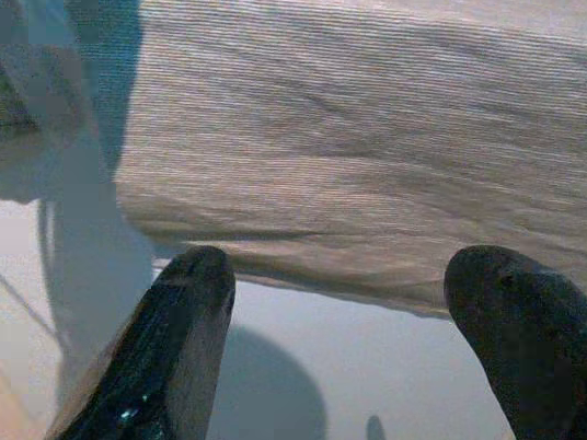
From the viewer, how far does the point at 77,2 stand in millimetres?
206

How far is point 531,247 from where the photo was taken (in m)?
0.25

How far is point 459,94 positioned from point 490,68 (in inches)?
0.65

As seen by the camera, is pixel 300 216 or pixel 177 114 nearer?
pixel 177 114

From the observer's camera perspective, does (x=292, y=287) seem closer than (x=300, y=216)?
No

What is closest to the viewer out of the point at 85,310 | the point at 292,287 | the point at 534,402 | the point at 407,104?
the point at 534,402

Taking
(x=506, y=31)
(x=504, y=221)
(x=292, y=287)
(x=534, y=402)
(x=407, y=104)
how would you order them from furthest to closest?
(x=292, y=287), (x=504, y=221), (x=407, y=104), (x=506, y=31), (x=534, y=402)

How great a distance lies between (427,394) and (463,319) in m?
0.32

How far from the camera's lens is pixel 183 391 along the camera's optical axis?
0.07m

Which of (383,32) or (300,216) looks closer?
(383,32)

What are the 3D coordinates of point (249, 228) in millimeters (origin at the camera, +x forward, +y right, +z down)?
(273, -27, 5)

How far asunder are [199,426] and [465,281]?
0.06 metres

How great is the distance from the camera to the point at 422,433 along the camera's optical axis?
0.42 metres

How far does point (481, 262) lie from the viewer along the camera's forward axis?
89 mm

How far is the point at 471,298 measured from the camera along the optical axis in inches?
3.61

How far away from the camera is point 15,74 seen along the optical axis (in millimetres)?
235

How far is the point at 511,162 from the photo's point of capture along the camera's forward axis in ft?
0.72

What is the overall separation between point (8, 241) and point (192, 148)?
0.20 m

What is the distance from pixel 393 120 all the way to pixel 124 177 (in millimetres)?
155

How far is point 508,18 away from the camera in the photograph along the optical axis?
19.5cm

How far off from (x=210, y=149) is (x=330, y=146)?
0.213ft

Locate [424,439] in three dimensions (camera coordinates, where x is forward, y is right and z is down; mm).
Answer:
(431, 132, 222)

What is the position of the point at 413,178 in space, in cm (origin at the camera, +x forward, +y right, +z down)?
(23.5, 6.5, -2.2)
